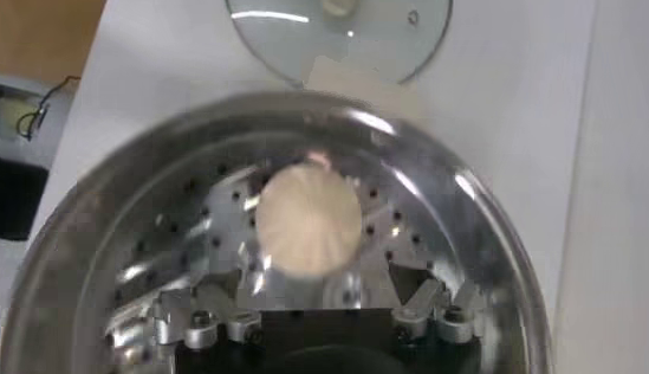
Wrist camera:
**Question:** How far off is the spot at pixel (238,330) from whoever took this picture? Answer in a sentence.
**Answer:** The spot at pixel (238,330) appears at a camera distance of 14.6 cm.

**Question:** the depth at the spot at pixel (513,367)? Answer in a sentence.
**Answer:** In camera coordinates, the spot at pixel (513,367) has a depth of 24.0 cm.

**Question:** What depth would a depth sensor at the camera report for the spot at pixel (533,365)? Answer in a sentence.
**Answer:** Looking through the camera, the spot at pixel (533,365) is about 22.8 cm away.

